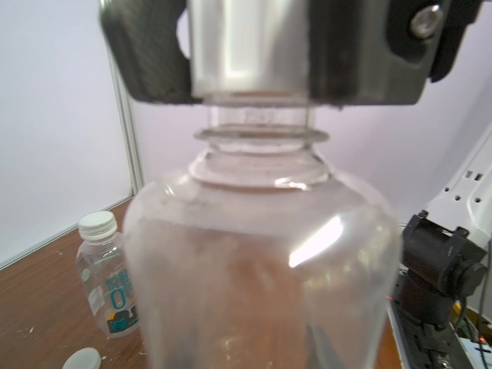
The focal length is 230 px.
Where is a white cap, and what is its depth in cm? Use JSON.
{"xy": [97, 226], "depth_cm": 28.3}
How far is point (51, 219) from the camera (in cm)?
54.2
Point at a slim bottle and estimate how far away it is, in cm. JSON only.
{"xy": [100, 257], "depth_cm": 29.5}
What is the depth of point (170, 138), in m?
0.668
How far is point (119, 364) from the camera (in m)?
0.295
